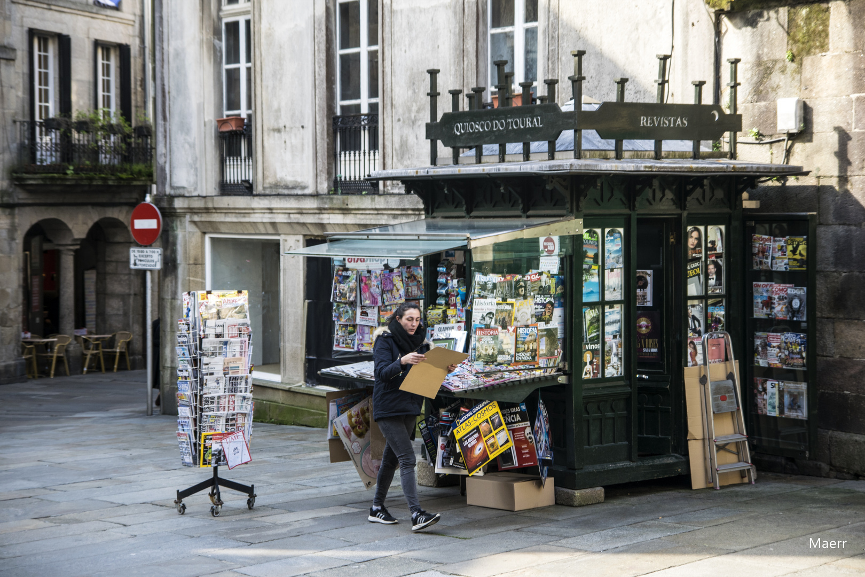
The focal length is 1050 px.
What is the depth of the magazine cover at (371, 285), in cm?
1100.0
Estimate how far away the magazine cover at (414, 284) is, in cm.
1082.0
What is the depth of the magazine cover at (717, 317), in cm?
964.8
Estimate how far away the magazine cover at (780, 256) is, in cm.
971.1
